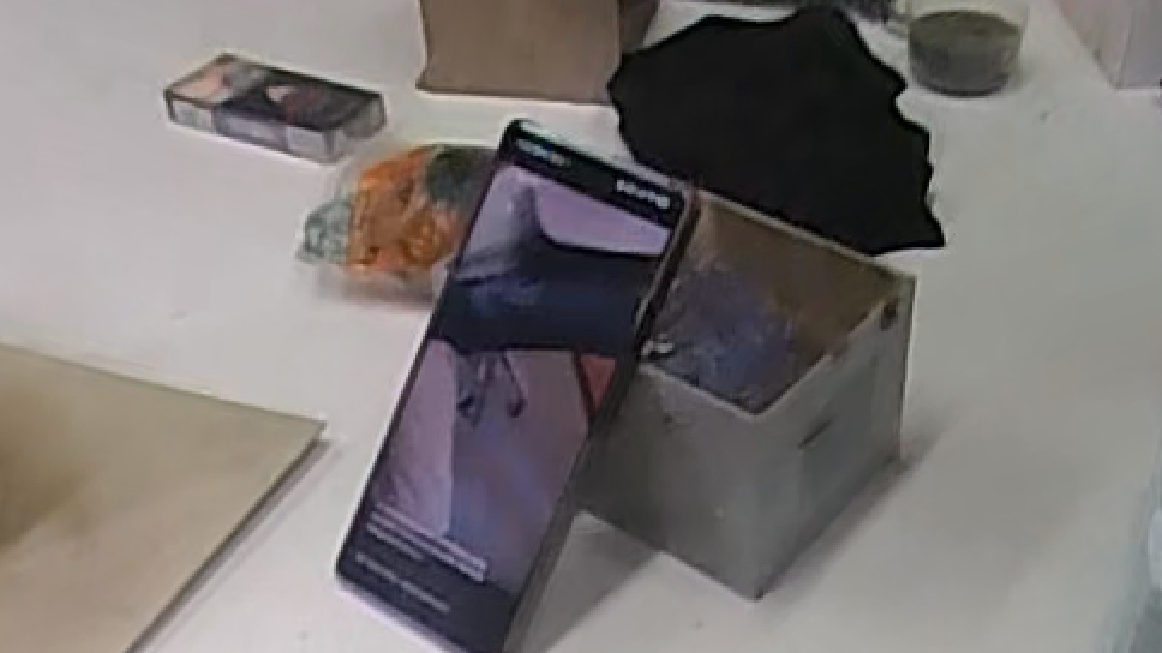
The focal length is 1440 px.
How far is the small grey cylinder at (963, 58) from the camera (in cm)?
76.1
